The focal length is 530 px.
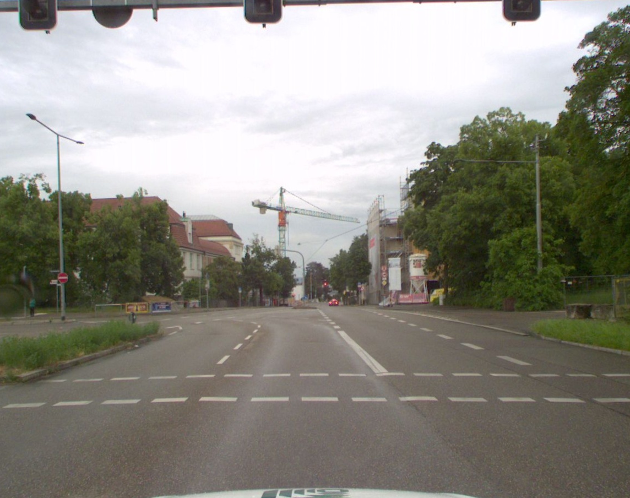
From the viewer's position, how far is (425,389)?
7.98 m

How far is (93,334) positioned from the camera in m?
14.2

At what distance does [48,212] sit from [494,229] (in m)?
40.8

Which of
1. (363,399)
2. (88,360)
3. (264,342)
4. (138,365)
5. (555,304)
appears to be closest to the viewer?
(363,399)

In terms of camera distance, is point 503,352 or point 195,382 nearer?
point 195,382

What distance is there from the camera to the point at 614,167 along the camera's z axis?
18756 millimetres

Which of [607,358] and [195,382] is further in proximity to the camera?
[607,358]

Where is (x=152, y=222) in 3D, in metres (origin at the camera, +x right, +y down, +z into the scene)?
(-17.94, -2.80, 58.47)

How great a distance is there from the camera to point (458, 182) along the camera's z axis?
4278 cm

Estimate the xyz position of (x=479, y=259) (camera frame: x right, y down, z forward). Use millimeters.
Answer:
(12106, 838, 40072)

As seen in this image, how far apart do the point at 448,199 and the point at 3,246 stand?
3960cm

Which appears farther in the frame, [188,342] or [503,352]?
[188,342]

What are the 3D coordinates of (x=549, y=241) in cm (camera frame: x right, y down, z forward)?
(1543, -41, 3599)

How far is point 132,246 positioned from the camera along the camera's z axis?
174 ft

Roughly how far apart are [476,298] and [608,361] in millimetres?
30463

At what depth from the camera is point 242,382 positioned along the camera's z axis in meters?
8.73

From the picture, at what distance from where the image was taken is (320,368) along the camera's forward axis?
33.5 ft

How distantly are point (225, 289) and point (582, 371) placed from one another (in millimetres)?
70737

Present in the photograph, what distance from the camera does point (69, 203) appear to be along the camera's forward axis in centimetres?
5758

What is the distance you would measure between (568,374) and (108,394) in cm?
793

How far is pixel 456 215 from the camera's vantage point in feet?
131

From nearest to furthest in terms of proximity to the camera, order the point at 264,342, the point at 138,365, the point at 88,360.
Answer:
the point at 138,365 → the point at 88,360 → the point at 264,342

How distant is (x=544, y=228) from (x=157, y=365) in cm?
3195
